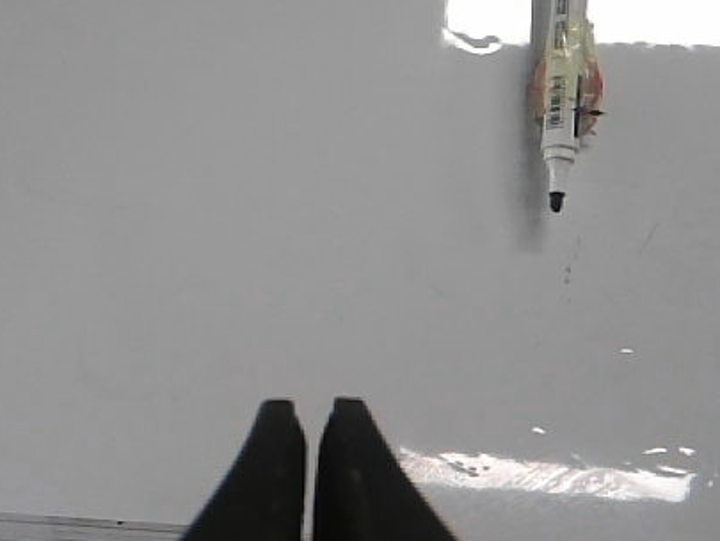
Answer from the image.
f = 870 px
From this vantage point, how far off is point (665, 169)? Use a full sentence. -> As far as I can tell, point (665, 169) is 0.380m from the camera.
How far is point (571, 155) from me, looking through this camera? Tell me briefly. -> Point (571, 155) is at a depth of 0.354m.
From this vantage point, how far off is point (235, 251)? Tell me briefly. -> The distance from the camera to point (235, 251) is 0.362m.
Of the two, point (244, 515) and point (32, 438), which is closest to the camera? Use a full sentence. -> Of point (244, 515) and point (32, 438), the shallower in depth is point (244, 515).
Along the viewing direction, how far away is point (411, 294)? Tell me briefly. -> Point (411, 294) appears at a camera distance of 0.360m.
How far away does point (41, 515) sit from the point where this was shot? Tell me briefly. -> The camera sees point (41, 515) at a depth of 0.332m.
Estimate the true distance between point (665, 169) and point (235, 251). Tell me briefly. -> Taking depth into account, point (665, 169) and point (235, 251) are 0.186m apart.
